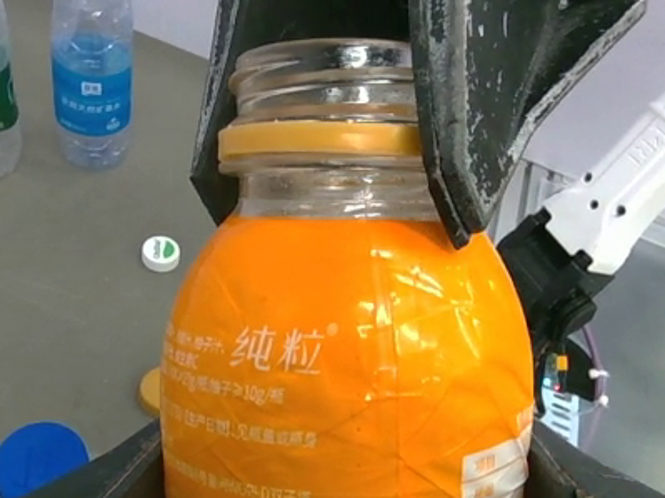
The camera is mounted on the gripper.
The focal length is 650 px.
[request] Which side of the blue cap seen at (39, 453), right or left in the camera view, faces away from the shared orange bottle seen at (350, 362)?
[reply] left
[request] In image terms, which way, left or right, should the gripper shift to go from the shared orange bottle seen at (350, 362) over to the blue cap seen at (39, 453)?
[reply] left
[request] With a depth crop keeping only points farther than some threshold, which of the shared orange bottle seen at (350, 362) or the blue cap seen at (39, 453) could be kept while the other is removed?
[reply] the blue cap
